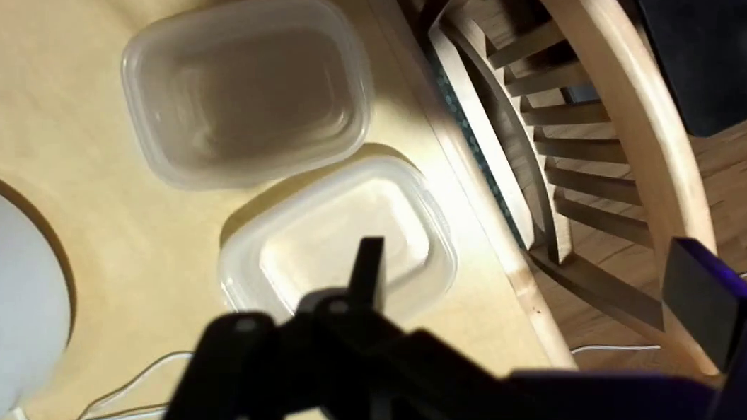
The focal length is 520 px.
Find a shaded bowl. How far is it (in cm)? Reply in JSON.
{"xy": [250, 95], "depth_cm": 51.7}
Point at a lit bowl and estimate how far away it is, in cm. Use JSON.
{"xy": [319, 240], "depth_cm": 55.1}
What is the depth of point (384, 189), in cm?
54.2
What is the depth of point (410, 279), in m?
0.560
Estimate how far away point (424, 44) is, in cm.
83.7
